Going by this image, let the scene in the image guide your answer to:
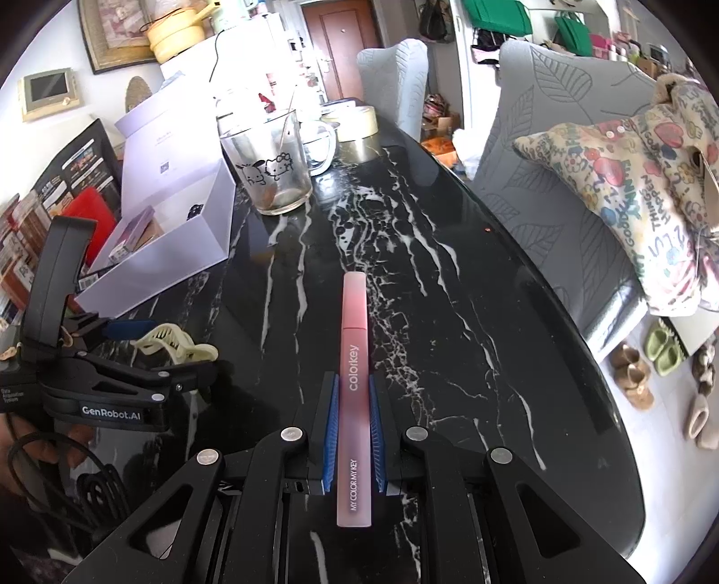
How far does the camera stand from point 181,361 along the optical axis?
0.168m

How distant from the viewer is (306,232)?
0.860 feet

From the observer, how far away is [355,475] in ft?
0.312

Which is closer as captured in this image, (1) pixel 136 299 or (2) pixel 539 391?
(2) pixel 539 391

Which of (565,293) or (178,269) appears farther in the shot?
(565,293)

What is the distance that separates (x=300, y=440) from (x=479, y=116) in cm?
215.6

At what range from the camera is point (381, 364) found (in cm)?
16.0

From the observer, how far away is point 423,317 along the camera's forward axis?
0.572ft

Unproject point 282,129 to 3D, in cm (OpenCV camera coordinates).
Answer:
(-6.9, -17.3, 22.4)

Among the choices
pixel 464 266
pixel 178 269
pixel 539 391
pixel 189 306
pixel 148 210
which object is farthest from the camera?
pixel 148 210

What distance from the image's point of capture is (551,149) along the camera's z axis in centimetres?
20.3

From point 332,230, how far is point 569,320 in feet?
0.709

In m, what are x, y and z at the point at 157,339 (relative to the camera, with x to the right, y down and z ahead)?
(-0.155, 0.026, 0.179)

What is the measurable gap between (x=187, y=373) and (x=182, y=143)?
443 millimetres

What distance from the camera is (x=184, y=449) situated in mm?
143

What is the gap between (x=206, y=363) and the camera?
163 millimetres

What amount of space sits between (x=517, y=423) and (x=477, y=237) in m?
0.155
